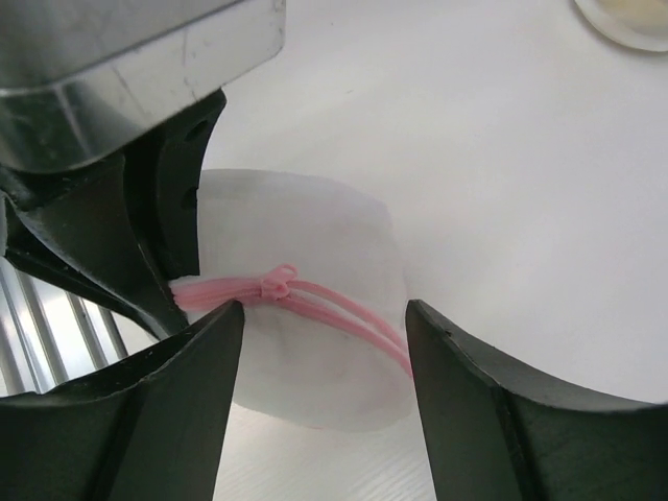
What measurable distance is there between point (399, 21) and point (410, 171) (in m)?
0.174

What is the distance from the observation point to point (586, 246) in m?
0.341

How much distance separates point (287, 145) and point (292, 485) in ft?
0.904

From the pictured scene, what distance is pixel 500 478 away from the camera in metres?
0.071

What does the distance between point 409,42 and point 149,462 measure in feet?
1.414

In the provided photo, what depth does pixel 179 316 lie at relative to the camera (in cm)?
15.2

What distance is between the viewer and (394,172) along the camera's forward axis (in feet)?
1.189

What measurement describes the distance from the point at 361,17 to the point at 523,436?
44.7 cm

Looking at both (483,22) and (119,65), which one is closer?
(119,65)

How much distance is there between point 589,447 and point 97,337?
13.59 inches

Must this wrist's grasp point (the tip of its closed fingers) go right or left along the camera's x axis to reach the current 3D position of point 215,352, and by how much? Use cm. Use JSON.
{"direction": "left", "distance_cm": 3.0}

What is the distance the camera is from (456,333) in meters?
0.113

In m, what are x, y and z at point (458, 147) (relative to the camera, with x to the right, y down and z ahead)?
(0.113, -0.096, 0.370)

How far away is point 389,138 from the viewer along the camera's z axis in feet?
1.225

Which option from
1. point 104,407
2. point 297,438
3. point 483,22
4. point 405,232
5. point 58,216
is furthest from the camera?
point 483,22

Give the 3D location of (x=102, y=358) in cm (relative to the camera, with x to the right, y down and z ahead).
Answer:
(-17.7, 8.0, 31.1)

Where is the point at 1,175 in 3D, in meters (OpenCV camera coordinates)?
(-0.060, -0.014, 0.073)

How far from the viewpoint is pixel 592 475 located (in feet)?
0.168

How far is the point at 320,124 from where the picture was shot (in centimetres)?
37.8

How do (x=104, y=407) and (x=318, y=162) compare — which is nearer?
(x=104, y=407)

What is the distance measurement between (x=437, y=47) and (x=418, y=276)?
0.782ft

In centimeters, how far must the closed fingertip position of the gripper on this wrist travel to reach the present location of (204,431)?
5.9

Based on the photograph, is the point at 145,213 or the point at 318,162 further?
the point at 318,162

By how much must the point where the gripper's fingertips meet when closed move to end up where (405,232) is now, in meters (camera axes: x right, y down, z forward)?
(0.064, -0.038, 0.196)

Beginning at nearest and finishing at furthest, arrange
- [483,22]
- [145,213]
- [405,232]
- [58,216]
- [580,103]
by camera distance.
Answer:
[58,216], [145,213], [405,232], [580,103], [483,22]

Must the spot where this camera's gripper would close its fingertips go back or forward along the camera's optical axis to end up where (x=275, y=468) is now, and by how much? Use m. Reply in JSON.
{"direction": "forward", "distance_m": 0.140}

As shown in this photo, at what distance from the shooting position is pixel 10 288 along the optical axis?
327 millimetres
